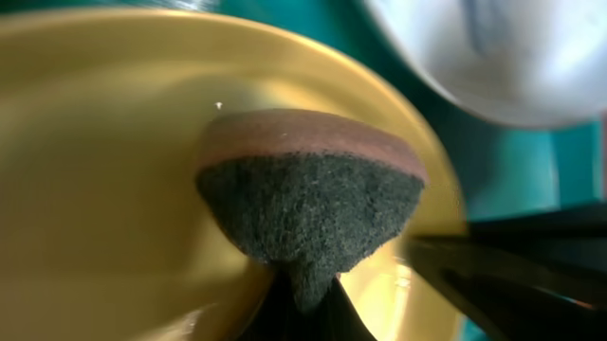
the point at (518, 200) depth (from camera): 6 in
the point at (112, 26) depth (from camera): 3 in
distant one of the point at (373, 274), the point at (363, 215): the point at (373, 274)
the point at (495, 126) depth (from camera): 5 in
camera range to the point at (58, 175): 3 in
the point at (495, 126) to the point at (285, 177) dist: 4 in
the point at (285, 177) depth value: 3 in
